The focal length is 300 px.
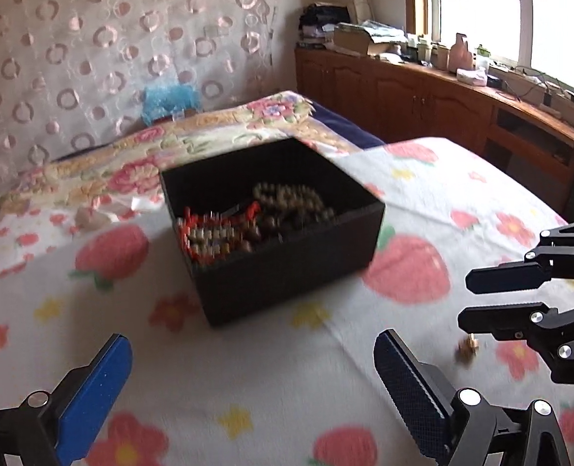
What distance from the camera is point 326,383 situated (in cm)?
15.6

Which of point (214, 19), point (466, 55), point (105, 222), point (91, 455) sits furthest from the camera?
point (214, 19)

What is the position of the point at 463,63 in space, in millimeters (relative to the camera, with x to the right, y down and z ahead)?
(936, -883, 1193)

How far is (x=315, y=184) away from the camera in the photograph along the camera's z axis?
0.261m

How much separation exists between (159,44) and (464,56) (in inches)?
70.34

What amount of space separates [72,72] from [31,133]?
476 millimetres

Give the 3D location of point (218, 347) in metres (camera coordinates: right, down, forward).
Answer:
(-0.041, 0.071, 0.175)

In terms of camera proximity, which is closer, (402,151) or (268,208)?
(268,208)

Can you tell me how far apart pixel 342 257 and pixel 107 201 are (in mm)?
798

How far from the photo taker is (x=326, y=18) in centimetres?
171.3

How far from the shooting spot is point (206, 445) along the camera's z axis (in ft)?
0.414

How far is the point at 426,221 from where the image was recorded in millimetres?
267

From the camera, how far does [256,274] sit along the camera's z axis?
0.553ft

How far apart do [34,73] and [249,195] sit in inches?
76.97

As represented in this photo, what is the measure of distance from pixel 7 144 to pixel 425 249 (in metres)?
2.235

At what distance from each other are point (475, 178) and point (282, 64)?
6.783 ft

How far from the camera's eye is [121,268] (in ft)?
0.741

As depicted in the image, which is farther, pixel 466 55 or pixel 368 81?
pixel 368 81

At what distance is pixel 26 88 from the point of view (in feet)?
3.842

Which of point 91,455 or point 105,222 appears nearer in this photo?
point 91,455

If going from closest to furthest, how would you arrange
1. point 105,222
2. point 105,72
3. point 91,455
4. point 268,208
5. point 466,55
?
point 91,455
point 268,208
point 105,222
point 466,55
point 105,72

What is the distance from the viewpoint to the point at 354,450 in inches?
4.92

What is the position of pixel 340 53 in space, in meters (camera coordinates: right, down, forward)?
(0.365, -1.130, 1.654)
